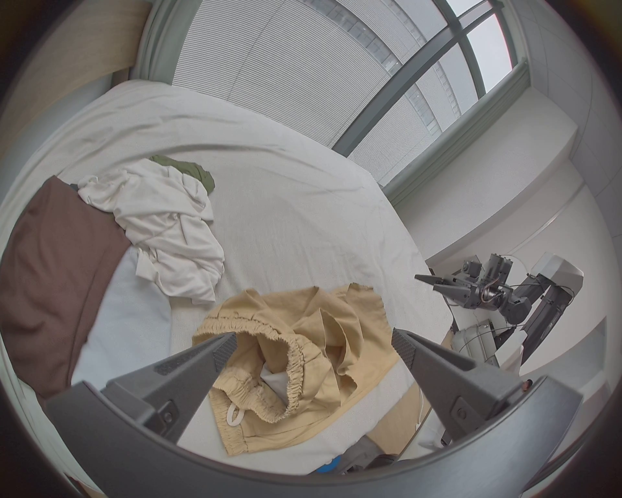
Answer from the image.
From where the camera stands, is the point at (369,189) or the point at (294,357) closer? point at (294,357)
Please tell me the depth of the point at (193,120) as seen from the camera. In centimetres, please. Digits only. 43.3
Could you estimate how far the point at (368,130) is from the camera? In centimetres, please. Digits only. 113.1
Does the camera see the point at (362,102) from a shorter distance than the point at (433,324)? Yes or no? No
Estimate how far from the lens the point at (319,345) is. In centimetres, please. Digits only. 23.1
